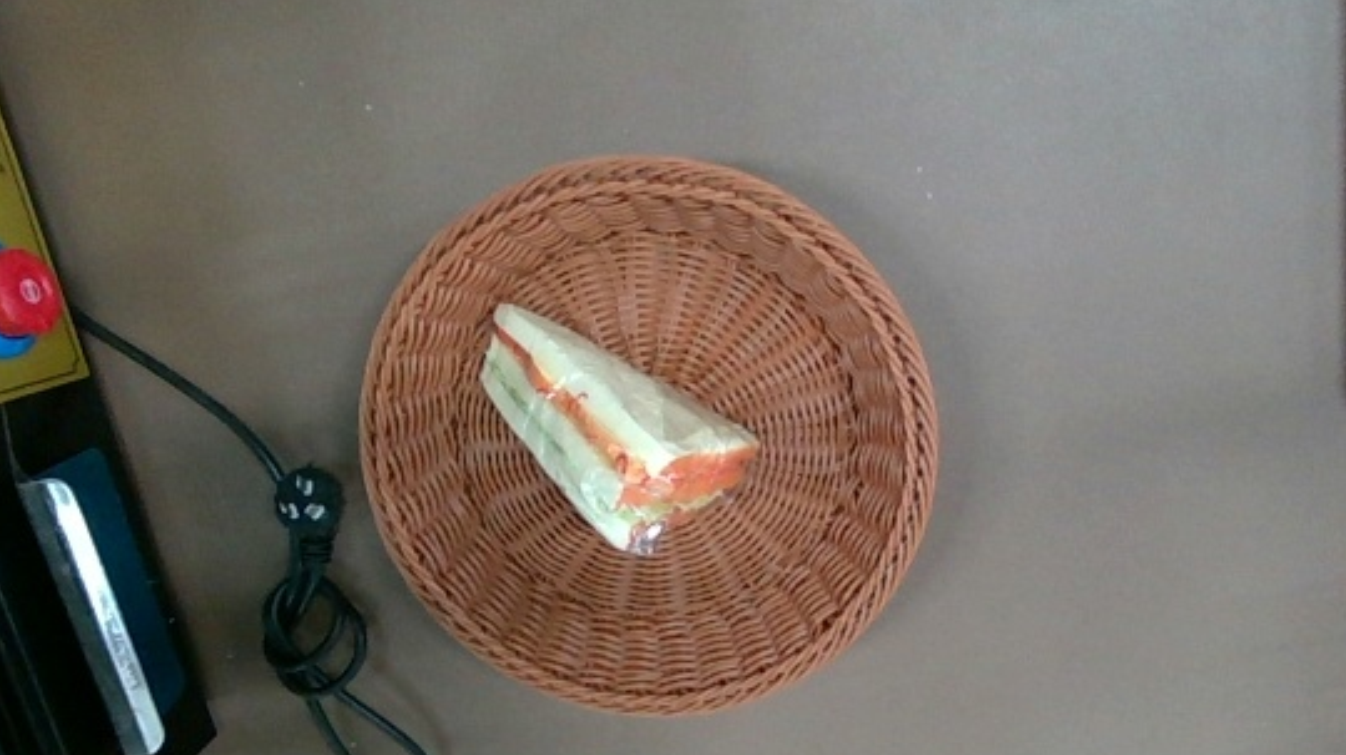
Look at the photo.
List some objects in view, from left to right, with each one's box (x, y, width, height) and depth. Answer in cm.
- brown wicker basket: [361, 157, 576, 558], 50.6 cm
- wrapped sandwich: [481, 304, 277, 249], 42.5 cm

